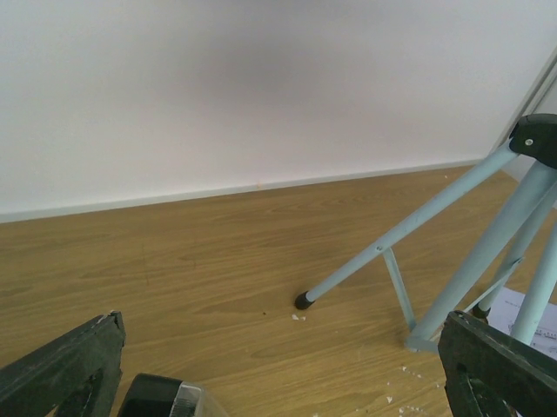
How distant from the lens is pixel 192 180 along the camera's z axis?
59.4cm

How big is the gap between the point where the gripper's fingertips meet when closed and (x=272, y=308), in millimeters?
354

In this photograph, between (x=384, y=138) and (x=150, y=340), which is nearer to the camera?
(x=150, y=340)

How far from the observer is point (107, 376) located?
0.087 metres

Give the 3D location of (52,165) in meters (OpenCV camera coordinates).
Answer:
(-0.326, -0.068, 0.490)

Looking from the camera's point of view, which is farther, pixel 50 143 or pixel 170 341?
pixel 50 143

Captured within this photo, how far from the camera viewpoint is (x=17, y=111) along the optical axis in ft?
1.412

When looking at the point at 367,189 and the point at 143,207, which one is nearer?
the point at 143,207

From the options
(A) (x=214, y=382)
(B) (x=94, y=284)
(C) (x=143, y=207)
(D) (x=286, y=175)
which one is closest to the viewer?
(A) (x=214, y=382)

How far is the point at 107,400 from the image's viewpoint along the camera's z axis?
8.6cm

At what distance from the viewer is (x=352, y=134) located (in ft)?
2.152

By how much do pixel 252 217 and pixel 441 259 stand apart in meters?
0.312

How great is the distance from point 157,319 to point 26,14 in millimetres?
372

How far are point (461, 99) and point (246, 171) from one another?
0.472 meters

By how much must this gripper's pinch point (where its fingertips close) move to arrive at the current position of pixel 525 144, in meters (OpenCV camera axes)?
(0.178, -0.083, 0.148)

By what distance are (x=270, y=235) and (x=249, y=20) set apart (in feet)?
1.009

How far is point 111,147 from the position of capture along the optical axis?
0.505 meters

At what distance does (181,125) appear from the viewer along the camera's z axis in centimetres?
52.0

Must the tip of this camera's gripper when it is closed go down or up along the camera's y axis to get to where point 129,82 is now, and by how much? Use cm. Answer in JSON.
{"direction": "up", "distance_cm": 20.9}

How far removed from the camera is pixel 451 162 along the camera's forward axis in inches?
31.87

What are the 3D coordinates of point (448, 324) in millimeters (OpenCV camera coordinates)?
(45, 30, 89)

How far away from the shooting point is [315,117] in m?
0.600

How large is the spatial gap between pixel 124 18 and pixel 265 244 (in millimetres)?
347

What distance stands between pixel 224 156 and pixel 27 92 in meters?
0.281

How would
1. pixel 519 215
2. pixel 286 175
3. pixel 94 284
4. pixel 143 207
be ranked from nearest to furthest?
1. pixel 519 215
2. pixel 94 284
3. pixel 143 207
4. pixel 286 175

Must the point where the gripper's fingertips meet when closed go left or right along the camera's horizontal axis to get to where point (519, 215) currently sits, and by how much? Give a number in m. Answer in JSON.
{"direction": "right", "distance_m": 0.192}

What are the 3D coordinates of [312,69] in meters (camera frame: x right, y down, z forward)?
(0.056, -0.226, 0.537)
